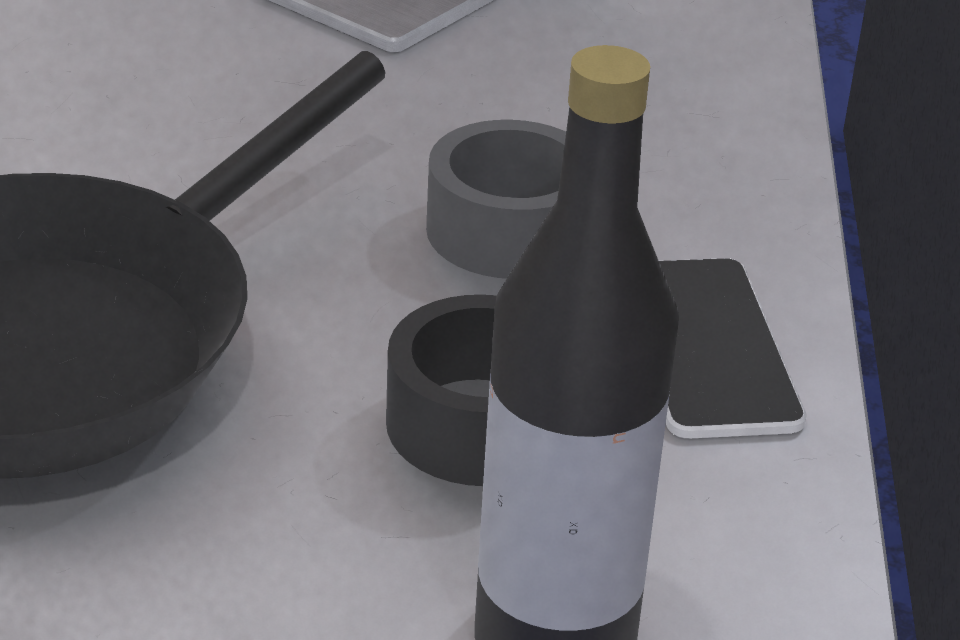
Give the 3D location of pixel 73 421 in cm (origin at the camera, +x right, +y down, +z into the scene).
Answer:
(-21.0, 5.2, 104.3)

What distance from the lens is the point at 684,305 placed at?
1146 millimetres

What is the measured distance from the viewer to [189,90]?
133.1cm

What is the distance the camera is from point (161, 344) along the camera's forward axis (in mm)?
1100

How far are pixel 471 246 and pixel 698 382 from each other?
6.46 inches

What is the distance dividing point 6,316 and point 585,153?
0.46 metres

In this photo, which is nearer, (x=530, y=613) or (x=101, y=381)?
(x=530, y=613)

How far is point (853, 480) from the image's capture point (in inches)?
40.99

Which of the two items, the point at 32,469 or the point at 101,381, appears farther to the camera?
the point at 101,381

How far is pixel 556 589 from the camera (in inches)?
34.38

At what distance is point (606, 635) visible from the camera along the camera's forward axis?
35.30 inches

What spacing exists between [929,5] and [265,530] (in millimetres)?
1592

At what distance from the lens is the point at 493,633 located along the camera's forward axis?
90.9cm

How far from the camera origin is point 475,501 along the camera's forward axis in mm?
1014

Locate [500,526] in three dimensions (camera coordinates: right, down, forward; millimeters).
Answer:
(9, 89, 871)

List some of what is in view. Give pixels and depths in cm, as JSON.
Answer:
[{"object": "phone", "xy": [726, 357], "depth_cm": 110.8}, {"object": "bottle", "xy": [579, 386], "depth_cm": 80.7}]

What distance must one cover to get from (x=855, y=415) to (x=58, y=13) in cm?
64.8

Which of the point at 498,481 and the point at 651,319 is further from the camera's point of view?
the point at 498,481
